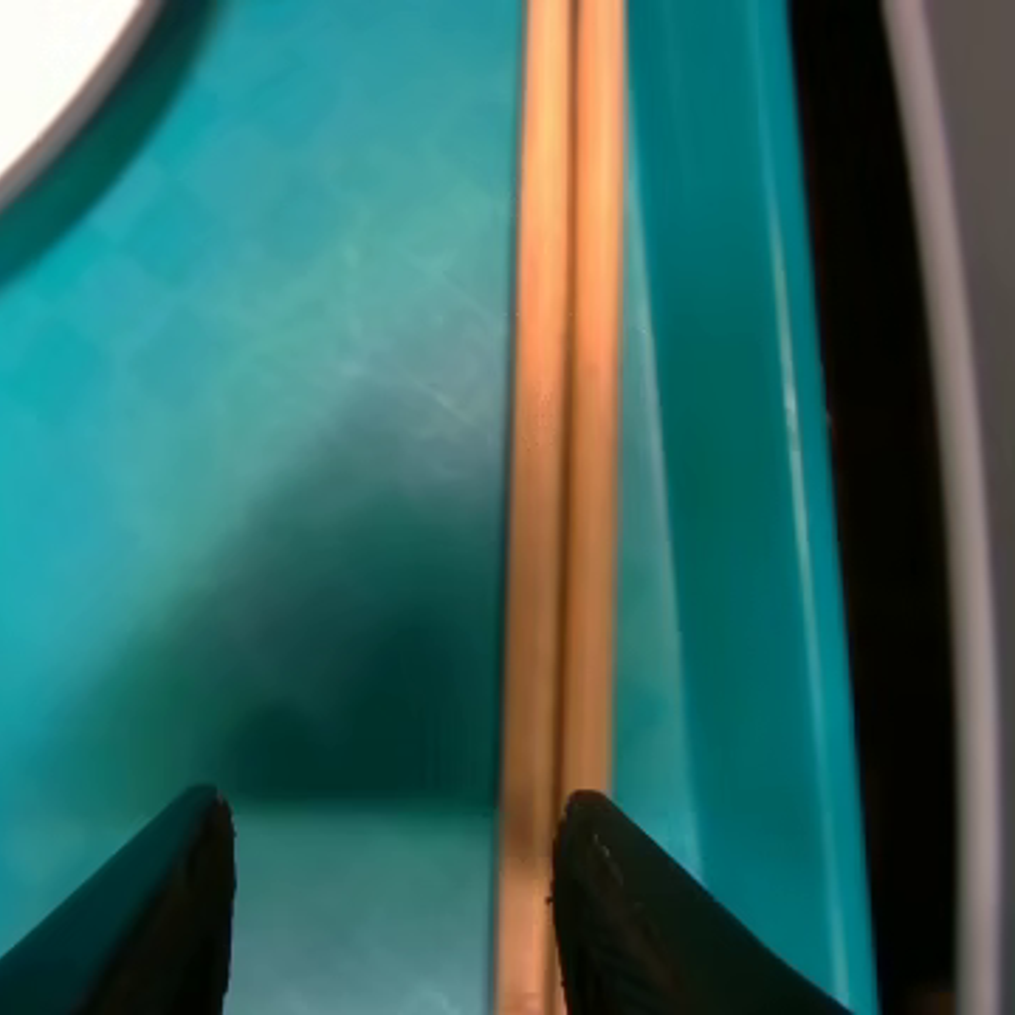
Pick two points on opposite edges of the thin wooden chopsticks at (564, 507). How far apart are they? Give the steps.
Real size ≈ 1.4 cm
Edges: (509, 506), (616, 508)
Apparent size = sqrt((616 - 509)^2 + (508 - 506)^2) = 107 px
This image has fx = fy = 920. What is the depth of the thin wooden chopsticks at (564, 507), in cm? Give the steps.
Depth = focal length * real size / apparent size = 920 * 1.4 / 107 = 12.0 cm
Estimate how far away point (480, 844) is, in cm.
12.5
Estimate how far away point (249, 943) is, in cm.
12.6
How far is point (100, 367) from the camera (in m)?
0.129
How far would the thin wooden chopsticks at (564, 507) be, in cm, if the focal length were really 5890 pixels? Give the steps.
Depth = focal length * real size / apparent size = 5890 * 1.4 / 107 = 77.1 cm
